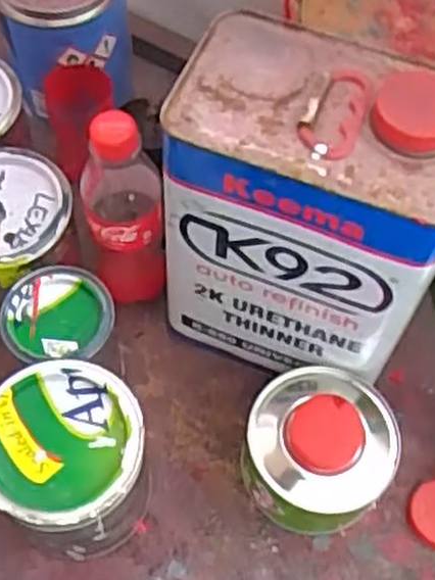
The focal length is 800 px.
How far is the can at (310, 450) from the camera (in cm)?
54.5
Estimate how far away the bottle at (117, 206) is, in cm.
58.1
